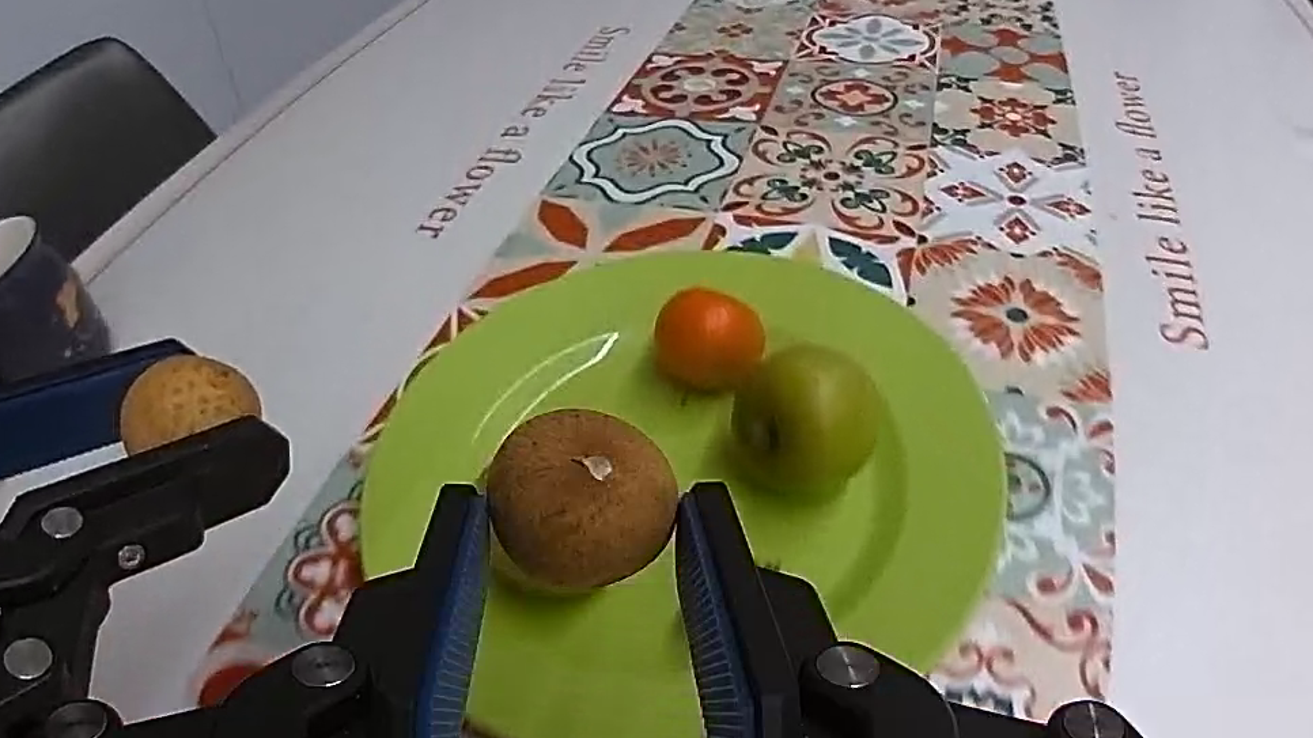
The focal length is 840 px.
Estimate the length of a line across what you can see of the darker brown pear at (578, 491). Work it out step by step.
Real size ~ 2.6 cm
Edge pixels: (545, 414), (618, 582)
Size in the image = sqrt((618 - 545)**2 + (582 - 414)**2) = 183 px
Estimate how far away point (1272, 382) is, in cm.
26.6
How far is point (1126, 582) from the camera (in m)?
0.22
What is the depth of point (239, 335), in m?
0.40
